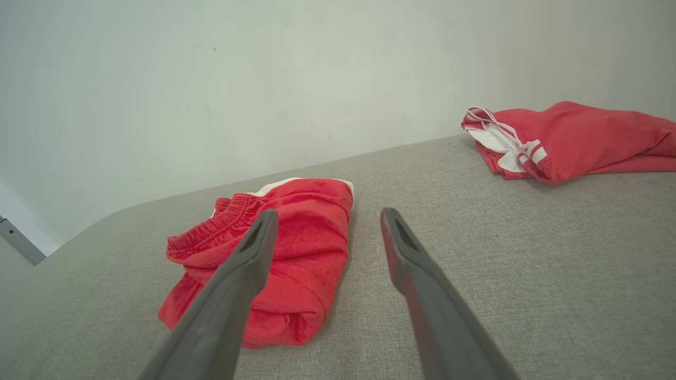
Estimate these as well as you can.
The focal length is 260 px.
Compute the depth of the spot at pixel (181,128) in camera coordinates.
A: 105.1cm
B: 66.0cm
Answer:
B
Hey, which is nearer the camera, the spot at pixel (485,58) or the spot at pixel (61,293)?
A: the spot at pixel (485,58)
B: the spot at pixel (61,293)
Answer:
B
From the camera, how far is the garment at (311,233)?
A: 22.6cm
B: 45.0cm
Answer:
A
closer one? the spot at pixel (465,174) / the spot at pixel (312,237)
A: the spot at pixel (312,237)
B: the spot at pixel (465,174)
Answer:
A
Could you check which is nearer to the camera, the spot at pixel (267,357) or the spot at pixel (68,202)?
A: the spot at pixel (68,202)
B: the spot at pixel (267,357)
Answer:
B
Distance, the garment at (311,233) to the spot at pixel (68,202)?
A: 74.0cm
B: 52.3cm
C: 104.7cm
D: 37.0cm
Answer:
C
